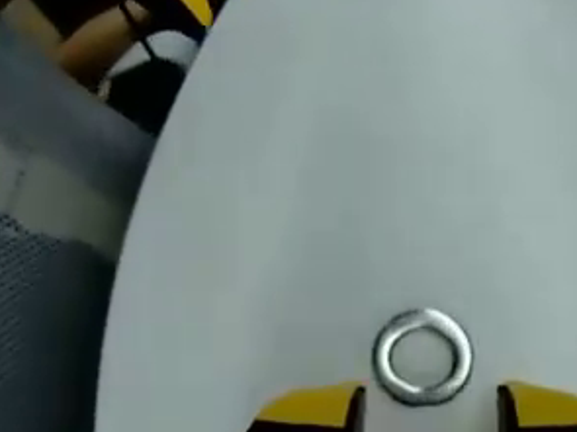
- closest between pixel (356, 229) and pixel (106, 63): pixel (356, 229)
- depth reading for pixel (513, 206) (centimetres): 14.8
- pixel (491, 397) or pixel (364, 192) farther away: pixel (364, 192)
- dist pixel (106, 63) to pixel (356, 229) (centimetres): 49.3
